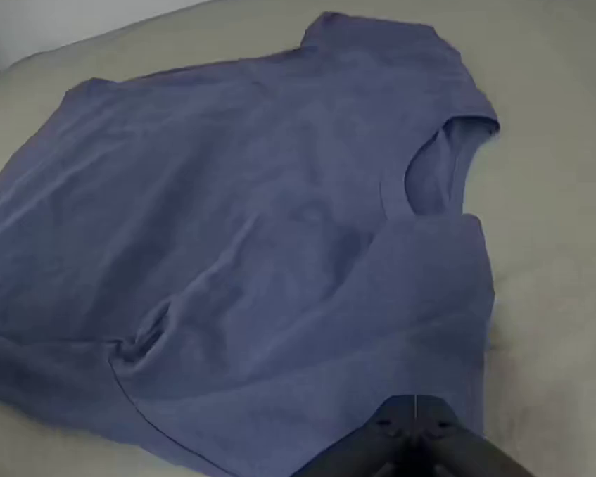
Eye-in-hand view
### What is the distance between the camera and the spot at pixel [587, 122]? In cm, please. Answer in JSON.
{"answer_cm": 29.5}

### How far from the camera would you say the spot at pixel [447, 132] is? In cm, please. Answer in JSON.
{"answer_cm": 32.0}

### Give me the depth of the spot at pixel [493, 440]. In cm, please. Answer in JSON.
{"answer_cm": 16.5}

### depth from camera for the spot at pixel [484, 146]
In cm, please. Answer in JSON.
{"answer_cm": 30.6}

